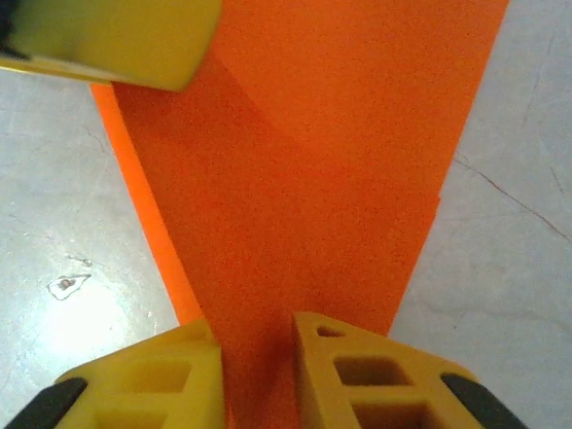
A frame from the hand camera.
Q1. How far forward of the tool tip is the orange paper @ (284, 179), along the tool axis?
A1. 0.017 meters

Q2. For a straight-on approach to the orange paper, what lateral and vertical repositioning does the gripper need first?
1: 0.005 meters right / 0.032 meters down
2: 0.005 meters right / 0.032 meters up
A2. 2

